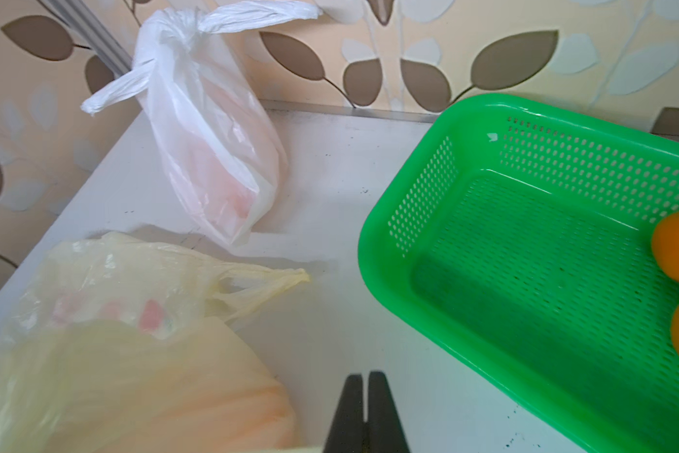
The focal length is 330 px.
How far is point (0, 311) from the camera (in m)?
0.53
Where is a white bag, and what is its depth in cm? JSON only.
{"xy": [222, 152], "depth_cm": 39.5}
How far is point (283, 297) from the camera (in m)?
0.43
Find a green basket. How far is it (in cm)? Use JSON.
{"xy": [504, 252], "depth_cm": 38.7}
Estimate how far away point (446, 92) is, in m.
0.49
